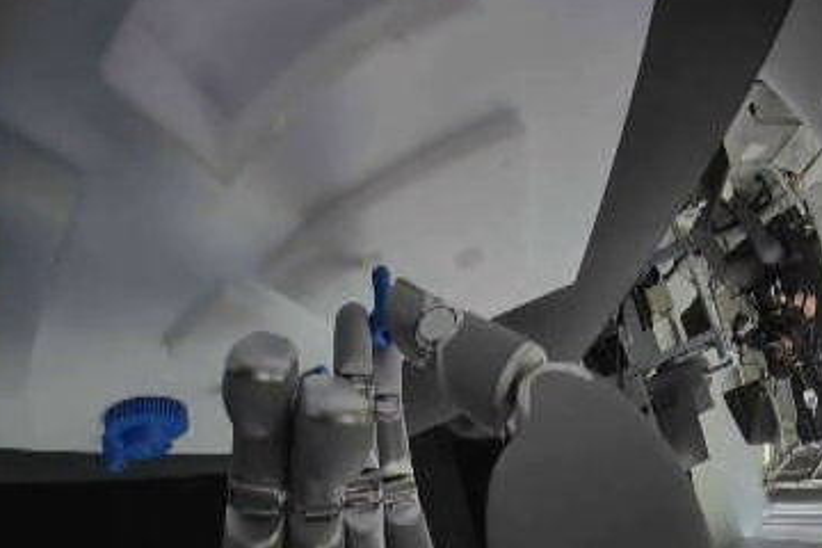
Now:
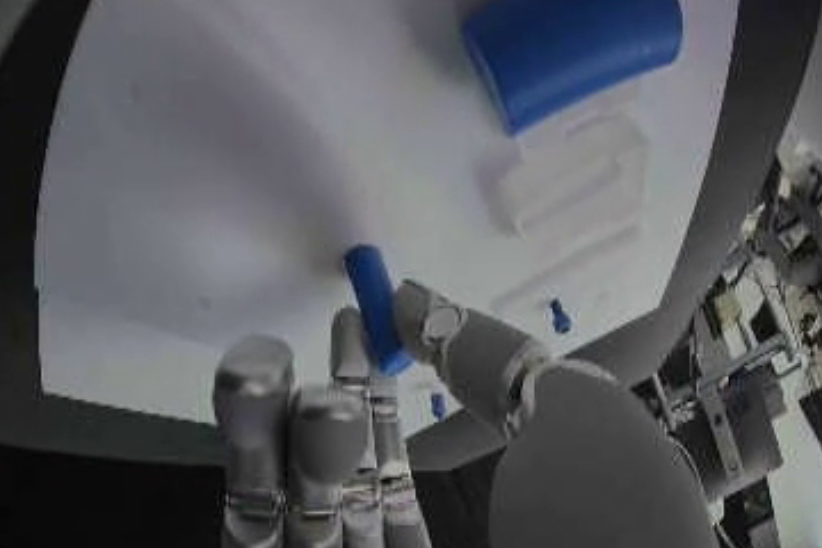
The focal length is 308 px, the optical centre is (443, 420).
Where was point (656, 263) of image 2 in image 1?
[565, 209]
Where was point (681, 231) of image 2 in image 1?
[607, 155]
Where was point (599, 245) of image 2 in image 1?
[434, 148]
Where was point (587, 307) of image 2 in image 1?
[450, 271]
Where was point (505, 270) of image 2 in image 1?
[249, 206]
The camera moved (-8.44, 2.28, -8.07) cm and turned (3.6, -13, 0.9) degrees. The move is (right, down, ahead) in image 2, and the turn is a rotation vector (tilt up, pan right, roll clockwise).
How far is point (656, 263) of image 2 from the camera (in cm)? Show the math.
In image 1: (565, 209)
Lens distortion: too large to triangulate
Estimated depth: about 21.1 cm
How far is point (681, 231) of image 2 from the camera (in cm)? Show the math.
In image 1: (607, 155)
Lens distortion: too large to triangulate
Estimated depth: about 17.8 cm
